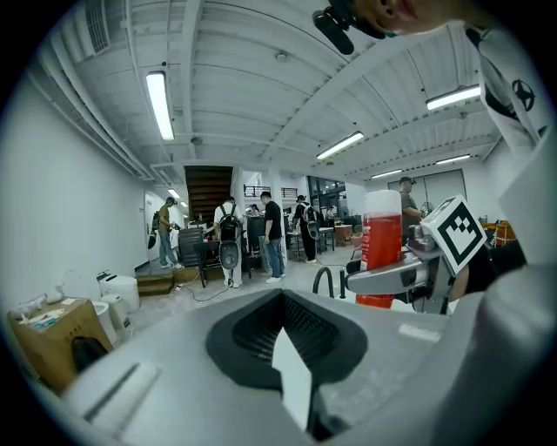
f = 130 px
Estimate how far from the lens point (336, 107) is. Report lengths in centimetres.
That's 156.6 cm.
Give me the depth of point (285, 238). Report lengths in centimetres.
Depth: 333.0 cm.
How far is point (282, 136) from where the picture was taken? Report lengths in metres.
Point (282, 136) sits about 2.218 m away.
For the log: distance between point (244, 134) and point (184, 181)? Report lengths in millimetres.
Close to 2335 mm.
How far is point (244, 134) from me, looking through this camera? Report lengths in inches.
Estimated at 85.9 in.
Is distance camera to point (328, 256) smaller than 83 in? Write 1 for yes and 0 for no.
0
